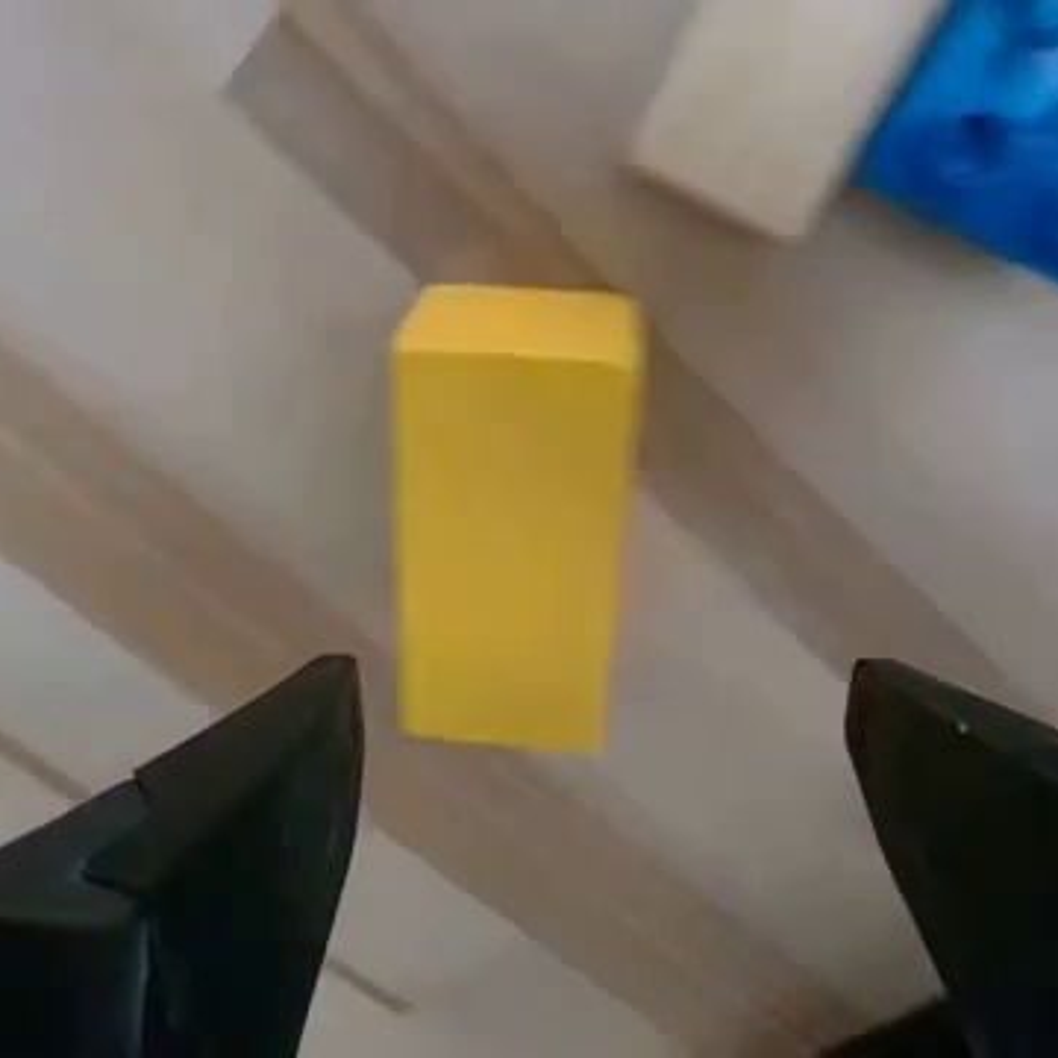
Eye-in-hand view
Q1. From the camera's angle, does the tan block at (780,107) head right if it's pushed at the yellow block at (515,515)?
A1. No.

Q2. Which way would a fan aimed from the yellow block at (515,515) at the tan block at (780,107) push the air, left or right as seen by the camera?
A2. Right.

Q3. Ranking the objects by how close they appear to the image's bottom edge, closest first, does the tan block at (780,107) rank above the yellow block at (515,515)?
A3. No.

